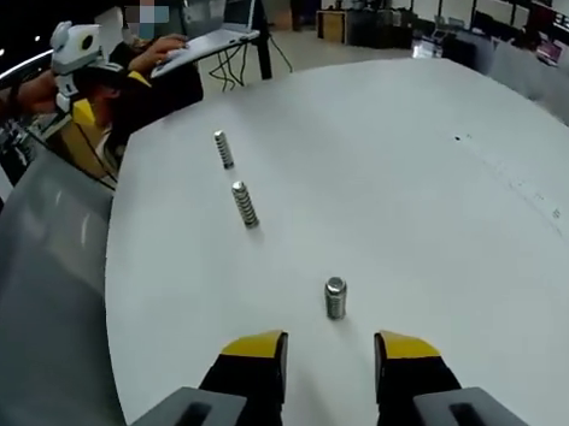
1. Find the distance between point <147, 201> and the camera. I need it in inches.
14.0 inches.
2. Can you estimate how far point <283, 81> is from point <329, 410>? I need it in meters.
0.692 meters.
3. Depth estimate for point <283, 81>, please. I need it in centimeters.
62.2 centimeters.
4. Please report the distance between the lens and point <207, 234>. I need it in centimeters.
29.1 centimeters.
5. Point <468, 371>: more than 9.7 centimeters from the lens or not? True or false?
True.
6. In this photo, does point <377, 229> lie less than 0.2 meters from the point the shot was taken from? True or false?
False.
